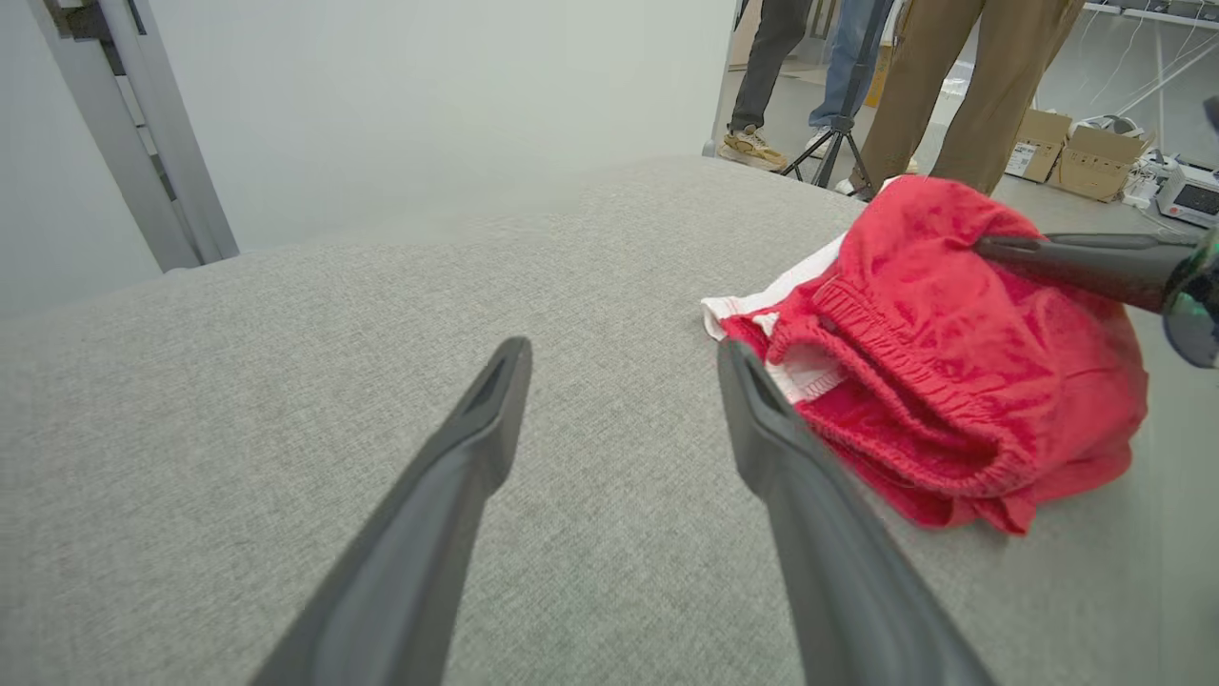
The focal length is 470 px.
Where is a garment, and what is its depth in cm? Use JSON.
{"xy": [942, 380], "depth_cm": 18.3}
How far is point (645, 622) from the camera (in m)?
0.130
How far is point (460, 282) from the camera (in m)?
0.258
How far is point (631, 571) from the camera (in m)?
0.140
